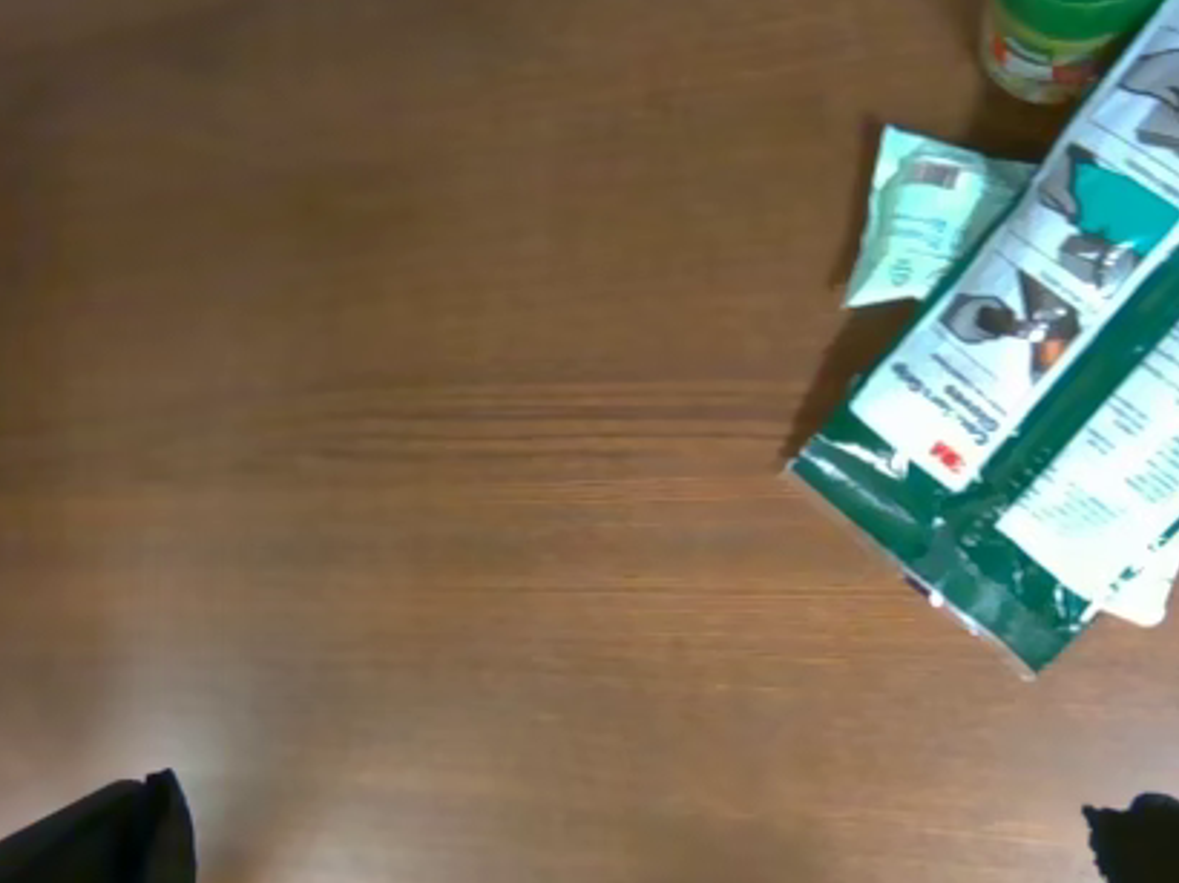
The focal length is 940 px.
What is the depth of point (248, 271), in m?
0.528
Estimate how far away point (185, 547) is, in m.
0.531
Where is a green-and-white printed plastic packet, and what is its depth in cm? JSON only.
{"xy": [1157, 306], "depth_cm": 35.7}
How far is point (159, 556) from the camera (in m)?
0.536
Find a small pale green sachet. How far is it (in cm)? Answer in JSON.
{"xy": [927, 217], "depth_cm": 40.5}
